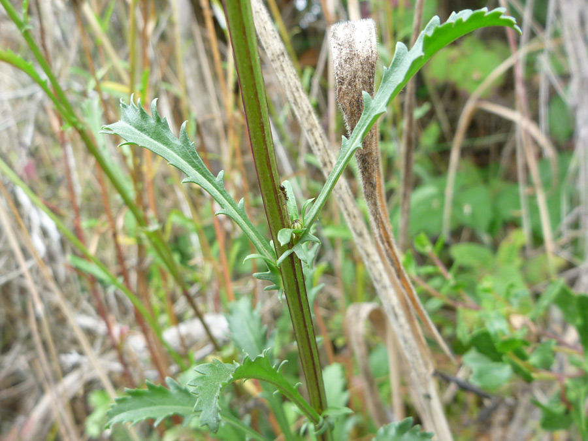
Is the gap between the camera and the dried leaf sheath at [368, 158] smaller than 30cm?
Yes.
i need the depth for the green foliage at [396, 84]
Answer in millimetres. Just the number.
146
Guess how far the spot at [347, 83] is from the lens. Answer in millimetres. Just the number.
164
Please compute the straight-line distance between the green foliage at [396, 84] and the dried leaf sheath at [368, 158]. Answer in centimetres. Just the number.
3.3
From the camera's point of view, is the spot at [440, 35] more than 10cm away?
Yes.
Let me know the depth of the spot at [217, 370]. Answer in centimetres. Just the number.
15.6
